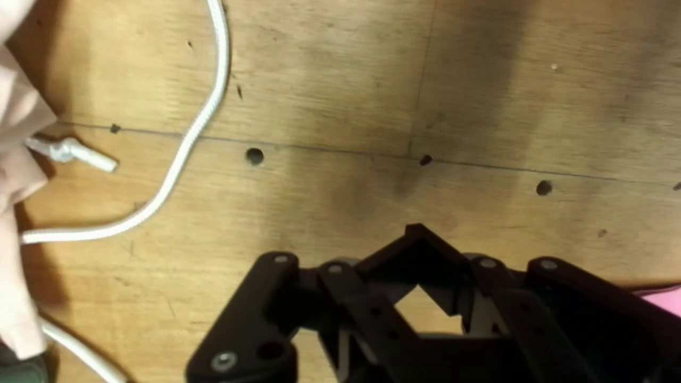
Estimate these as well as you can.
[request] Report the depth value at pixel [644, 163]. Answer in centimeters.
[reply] 21.5
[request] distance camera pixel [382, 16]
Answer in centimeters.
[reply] 18.4
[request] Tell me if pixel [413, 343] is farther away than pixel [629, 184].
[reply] no
